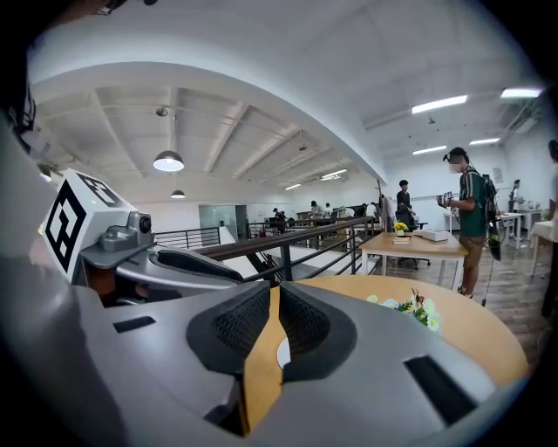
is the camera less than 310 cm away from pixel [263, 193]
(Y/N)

N

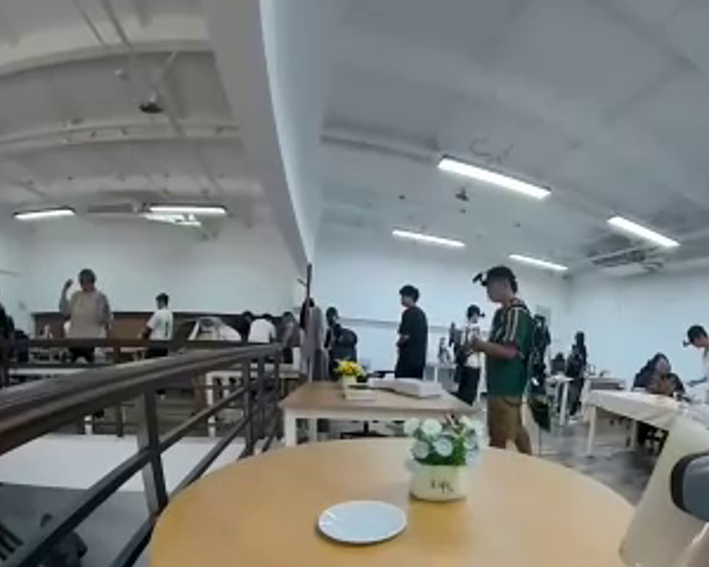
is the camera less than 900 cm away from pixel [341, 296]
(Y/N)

Y

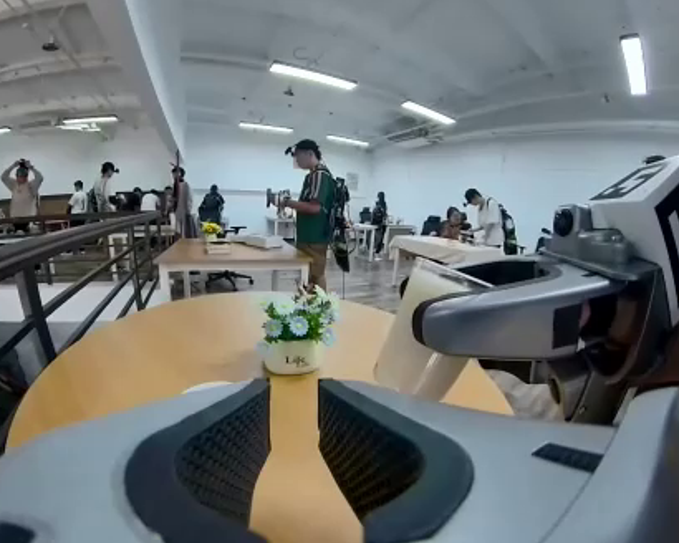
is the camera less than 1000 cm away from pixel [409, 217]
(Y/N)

Y

